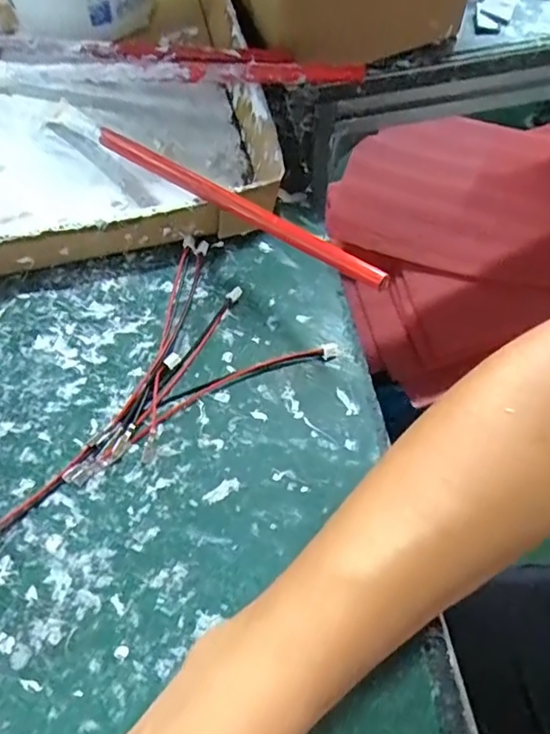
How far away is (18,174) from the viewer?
0.36m

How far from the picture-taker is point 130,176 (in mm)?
356

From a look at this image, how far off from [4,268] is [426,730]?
317 millimetres

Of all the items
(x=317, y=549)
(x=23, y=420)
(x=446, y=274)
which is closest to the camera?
(x=317, y=549)

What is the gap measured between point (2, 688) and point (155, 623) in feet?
0.23

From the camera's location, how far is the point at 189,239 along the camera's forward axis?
33.4 cm

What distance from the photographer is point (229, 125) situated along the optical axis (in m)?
0.38

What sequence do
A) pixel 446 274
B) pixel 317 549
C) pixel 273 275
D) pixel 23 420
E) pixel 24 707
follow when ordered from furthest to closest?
pixel 446 274 > pixel 273 275 > pixel 23 420 > pixel 24 707 > pixel 317 549

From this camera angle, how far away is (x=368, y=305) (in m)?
0.88

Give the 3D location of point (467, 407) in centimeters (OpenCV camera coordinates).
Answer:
(8.0, 1.7, 23.2)

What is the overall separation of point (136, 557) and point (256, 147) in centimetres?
25.0

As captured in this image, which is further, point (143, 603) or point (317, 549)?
point (143, 603)

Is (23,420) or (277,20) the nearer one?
(23,420)

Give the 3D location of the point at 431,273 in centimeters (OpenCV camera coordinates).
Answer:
(24.5, -14.7, 87.6)

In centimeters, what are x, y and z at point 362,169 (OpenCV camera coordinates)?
(14.7, -33.1, 94.0)

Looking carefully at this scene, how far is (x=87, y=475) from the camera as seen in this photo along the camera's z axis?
28.3 cm

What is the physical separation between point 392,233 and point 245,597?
752 mm

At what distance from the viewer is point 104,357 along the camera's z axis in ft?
1.02

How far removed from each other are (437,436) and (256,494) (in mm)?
99

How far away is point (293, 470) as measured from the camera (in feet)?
0.93

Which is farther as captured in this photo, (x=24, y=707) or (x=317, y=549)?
(x=24, y=707)

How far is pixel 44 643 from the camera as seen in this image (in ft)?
0.83

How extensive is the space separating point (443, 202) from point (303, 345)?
2.301ft
